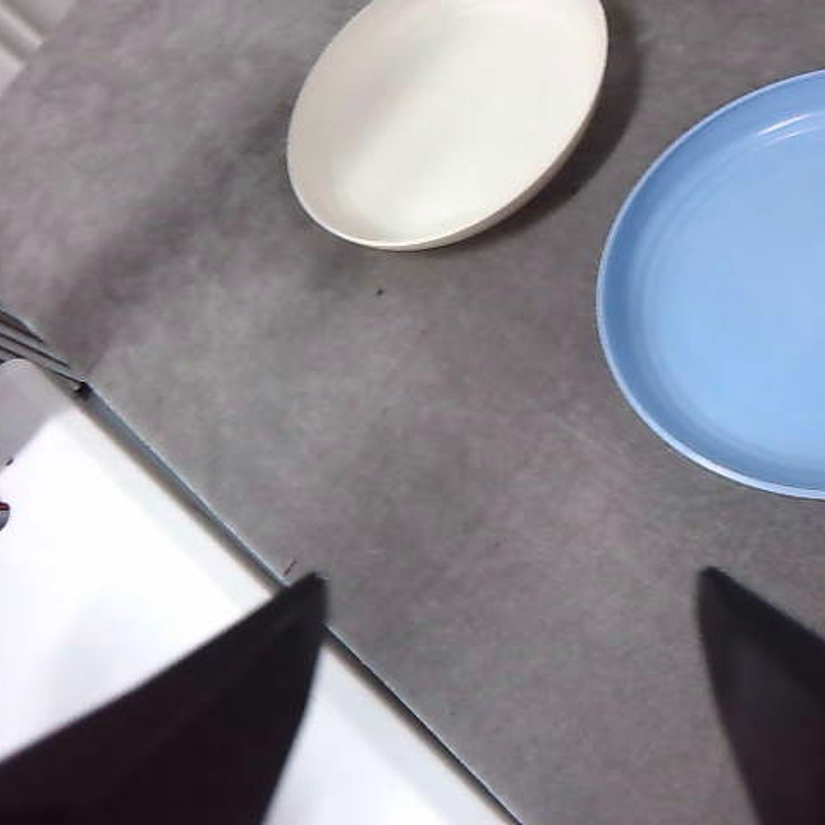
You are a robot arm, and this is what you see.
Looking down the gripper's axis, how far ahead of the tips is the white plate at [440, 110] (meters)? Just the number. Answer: 0.39
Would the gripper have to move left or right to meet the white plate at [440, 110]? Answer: left
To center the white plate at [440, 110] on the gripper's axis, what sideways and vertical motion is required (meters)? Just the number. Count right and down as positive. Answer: -0.04, -0.07
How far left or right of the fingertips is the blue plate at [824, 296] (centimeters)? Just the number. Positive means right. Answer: 14
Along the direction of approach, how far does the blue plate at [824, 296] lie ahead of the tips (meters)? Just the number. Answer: 0.23
